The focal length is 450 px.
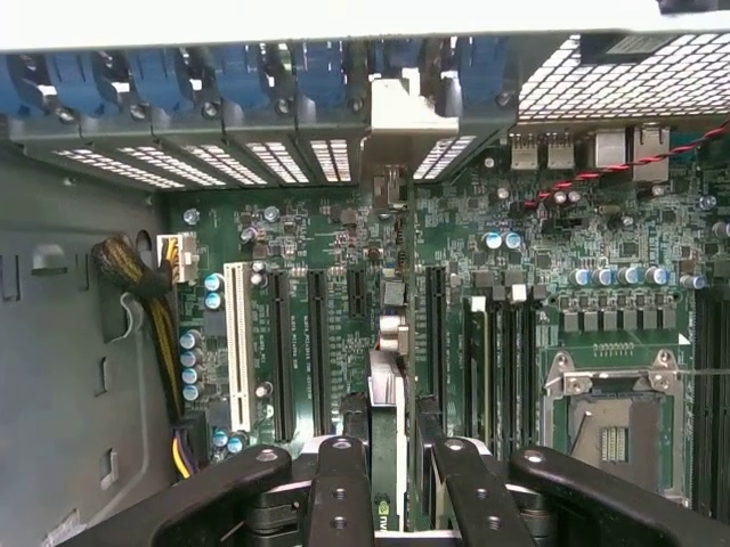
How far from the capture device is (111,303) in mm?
189

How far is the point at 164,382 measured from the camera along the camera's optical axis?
232mm

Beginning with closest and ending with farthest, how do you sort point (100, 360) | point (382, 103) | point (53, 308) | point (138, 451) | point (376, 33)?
point (376, 33), point (382, 103), point (53, 308), point (100, 360), point (138, 451)

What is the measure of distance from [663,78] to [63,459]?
0.806 ft

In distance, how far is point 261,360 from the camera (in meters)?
0.24

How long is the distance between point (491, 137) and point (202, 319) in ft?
0.56

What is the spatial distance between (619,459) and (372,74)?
0.24m

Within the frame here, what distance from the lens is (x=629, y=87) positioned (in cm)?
15.7

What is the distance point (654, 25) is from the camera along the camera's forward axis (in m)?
0.09

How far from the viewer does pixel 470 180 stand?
23.4cm

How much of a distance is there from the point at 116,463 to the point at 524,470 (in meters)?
0.17

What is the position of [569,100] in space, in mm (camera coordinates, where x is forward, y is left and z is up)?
(170, -78, 68)

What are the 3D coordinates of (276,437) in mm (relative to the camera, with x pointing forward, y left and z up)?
(239, 47, -84)

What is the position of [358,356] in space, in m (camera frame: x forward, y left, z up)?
(0.239, 0.003, -0.041)

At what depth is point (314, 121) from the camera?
12.6 cm

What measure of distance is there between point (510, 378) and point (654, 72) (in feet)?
0.50

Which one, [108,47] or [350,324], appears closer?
[108,47]

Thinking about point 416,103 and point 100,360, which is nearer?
point 416,103

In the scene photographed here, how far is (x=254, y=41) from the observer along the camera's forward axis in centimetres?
8.5

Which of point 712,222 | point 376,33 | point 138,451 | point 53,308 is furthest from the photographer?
point 712,222

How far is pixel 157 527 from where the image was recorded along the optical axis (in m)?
0.07

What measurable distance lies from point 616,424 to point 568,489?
18.0cm
